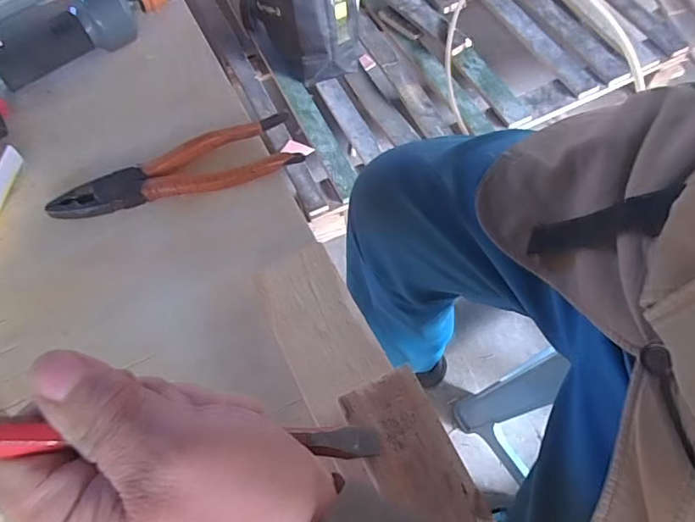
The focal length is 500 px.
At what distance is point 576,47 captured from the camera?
113.3 centimetres

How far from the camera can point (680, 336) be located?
0.754 feet

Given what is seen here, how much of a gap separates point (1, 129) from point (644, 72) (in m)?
1.190

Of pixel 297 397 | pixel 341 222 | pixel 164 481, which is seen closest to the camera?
pixel 164 481

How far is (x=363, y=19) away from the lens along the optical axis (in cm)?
118.3

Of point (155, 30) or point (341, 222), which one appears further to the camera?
point (341, 222)

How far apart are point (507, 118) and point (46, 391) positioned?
1.042 m

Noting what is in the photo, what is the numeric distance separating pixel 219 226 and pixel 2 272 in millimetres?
163

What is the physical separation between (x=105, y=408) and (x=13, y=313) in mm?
250

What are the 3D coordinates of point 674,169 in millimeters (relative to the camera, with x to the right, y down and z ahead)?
(248, -69, 380)

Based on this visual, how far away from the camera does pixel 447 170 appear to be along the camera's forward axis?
1.682 feet

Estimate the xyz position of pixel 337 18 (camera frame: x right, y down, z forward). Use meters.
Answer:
(-0.020, -0.494, 1.016)

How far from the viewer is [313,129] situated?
1065 mm

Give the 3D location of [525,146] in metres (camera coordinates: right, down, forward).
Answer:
(0.176, -0.113, 0.492)

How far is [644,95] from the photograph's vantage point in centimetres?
45.0

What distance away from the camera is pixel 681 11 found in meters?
1.282

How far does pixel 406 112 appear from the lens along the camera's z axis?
3.544 feet

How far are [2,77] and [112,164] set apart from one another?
0.116 meters

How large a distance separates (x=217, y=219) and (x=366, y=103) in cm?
81.0

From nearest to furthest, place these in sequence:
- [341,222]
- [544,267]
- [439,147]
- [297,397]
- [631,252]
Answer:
1. [297,397]
2. [631,252]
3. [544,267]
4. [439,147]
5. [341,222]

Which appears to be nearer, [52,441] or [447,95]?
[52,441]

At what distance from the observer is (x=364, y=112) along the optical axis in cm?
110.2

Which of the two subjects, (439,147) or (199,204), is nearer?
(199,204)
